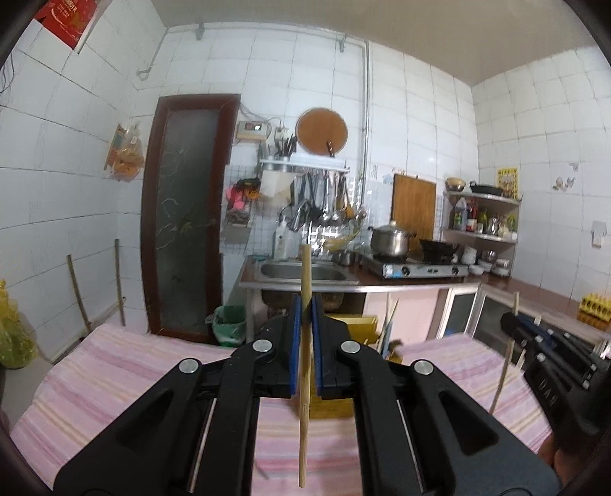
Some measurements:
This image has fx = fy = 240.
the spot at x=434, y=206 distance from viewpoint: 175cm
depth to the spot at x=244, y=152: 146cm
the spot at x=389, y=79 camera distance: 156cm
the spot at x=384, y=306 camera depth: 118cm
